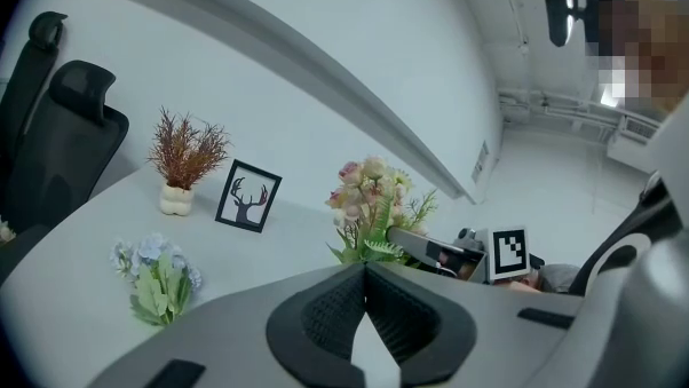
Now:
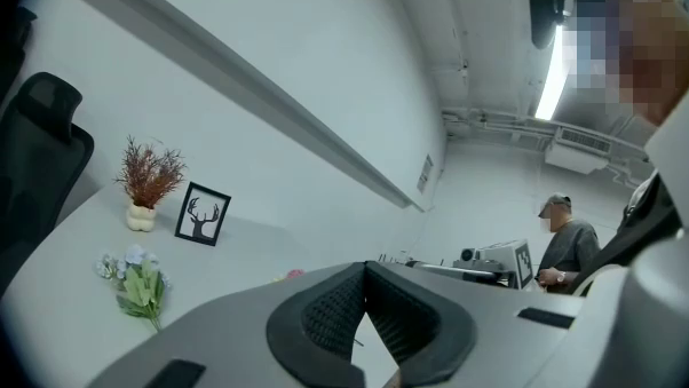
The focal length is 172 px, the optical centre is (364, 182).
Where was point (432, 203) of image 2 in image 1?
[485, 195]
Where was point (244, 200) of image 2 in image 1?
[294, 182]
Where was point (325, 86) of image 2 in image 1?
[381, 59]
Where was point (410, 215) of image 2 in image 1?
[461, 207]
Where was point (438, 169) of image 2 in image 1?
[494, 158]
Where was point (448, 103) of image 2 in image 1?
[505, 84]
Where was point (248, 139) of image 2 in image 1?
[299, 117]
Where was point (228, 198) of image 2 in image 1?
[278, 179]
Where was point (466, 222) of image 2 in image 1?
[521, 218]
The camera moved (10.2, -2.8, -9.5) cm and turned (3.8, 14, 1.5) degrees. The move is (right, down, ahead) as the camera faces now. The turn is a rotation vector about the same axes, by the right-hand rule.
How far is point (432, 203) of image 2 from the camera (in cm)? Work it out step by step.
In image 1: (485, 195)
Lens distortion: too large to triangulate
Depth by eye ≈ 293.3 cm
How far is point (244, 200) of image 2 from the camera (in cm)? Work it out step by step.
In image 1: (294, 182)
Lens distortion: too large to triangulate
Depth by eye ≈ 85.5 cm
